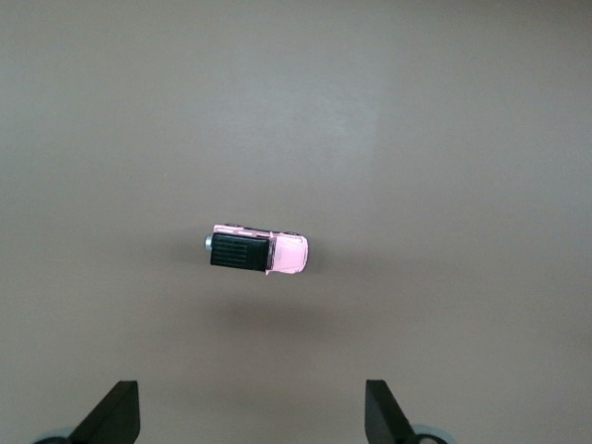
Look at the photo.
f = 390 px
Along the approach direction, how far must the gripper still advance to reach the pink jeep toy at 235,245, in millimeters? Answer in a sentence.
The gripper's remaining advance to be level with the pink jeep toy at 235,245 is 311 millimeters.

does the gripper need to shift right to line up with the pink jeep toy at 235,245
No.

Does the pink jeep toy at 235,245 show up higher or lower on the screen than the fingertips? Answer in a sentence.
In the image, the pink jeep toy at 235,245 appears higher than the fingertips.

